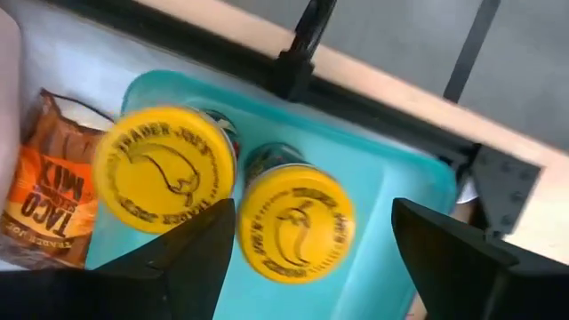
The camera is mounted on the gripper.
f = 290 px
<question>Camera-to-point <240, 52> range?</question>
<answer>About 7.9 in</answer>
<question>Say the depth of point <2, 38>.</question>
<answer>About 6.7 in</answer>
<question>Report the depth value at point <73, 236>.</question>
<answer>About 8.2 in</answer>
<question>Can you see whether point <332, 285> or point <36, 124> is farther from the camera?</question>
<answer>Point <332, 285></answer>
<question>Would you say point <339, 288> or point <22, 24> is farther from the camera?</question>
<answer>Point <339, 288></answer>
